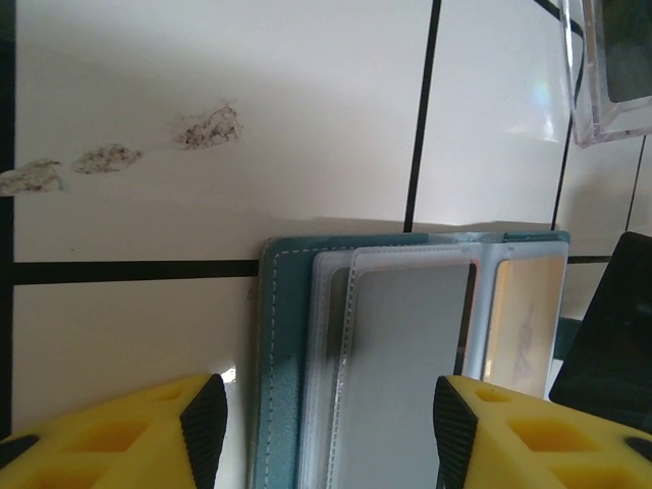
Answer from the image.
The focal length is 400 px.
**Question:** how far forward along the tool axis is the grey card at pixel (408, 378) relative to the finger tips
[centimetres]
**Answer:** 2.2 centimetres.

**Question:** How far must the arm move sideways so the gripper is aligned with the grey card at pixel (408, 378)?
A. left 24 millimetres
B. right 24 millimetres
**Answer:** B

